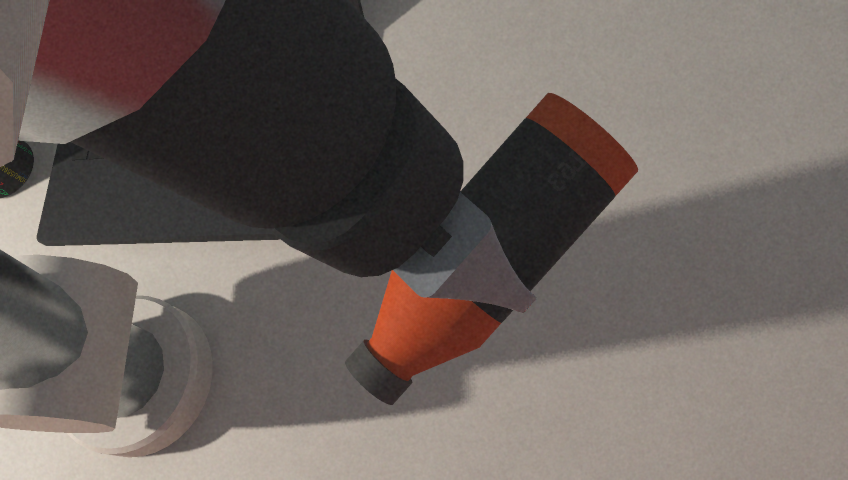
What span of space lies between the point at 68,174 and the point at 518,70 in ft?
1.437

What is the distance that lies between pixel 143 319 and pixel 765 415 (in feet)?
1.618

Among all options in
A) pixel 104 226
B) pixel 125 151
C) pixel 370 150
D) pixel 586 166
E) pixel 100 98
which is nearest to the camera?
pixel 100 98

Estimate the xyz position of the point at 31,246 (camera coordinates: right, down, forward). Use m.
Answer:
(-0.374, 0.006, 0.769)

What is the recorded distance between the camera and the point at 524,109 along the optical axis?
2.312 ft

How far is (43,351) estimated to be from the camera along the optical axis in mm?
506

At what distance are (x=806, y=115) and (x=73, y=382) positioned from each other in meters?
0.586

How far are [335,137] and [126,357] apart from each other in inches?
18.66

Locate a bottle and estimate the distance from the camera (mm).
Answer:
(530, 227), 342 mm

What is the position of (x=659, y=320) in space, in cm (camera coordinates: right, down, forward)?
(18.0, 6.2, 61.7)

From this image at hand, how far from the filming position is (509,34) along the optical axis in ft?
2.409

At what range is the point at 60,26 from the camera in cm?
12.4

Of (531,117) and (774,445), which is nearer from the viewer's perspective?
(531,117)

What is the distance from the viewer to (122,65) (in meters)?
0.135

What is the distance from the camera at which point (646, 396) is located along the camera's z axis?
0.600m

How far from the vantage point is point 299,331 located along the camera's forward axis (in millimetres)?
679

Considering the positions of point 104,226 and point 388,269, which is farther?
point 104,226

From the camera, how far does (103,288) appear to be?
569 mm
